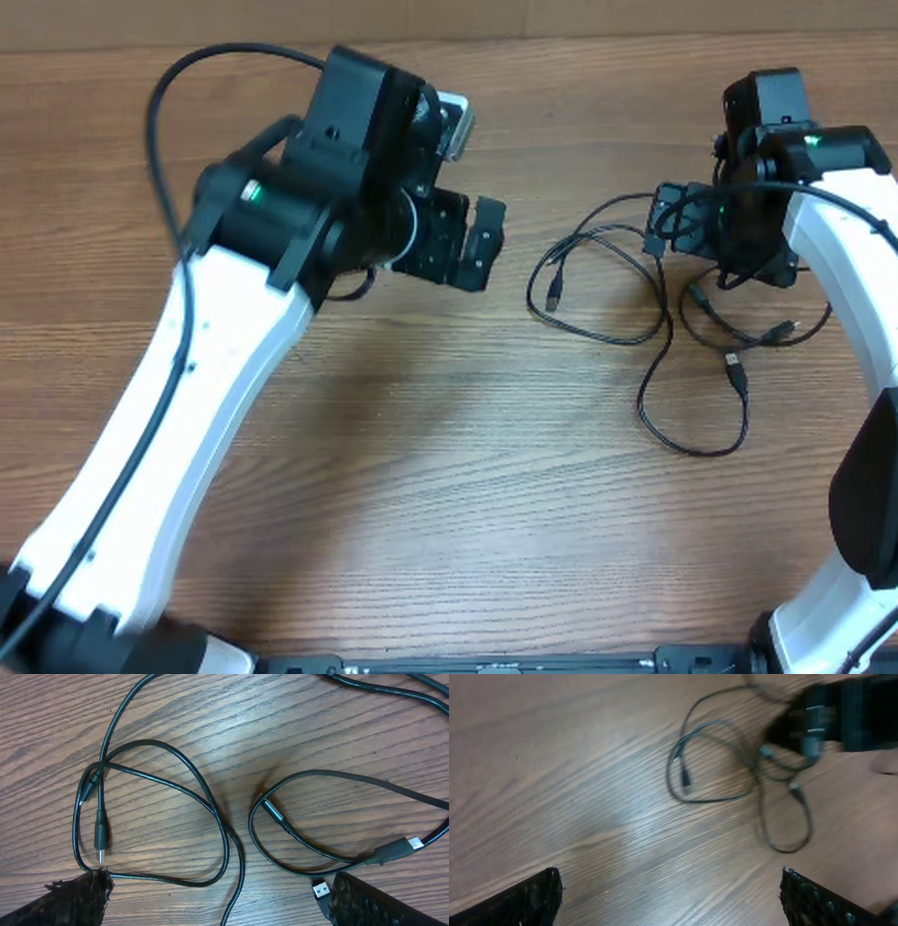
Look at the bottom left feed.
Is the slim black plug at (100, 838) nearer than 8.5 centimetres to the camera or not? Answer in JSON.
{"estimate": false}
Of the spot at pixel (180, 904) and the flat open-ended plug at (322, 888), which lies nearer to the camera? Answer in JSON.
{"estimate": "flat open-ended plug at (322, 888)"}
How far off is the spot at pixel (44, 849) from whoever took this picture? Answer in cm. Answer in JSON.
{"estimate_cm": 23.5}
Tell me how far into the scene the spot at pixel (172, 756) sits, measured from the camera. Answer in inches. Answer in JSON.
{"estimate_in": 7.7}
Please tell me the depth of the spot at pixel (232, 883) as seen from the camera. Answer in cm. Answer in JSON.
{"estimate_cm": 21.6}
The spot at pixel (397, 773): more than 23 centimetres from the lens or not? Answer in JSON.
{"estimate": false}
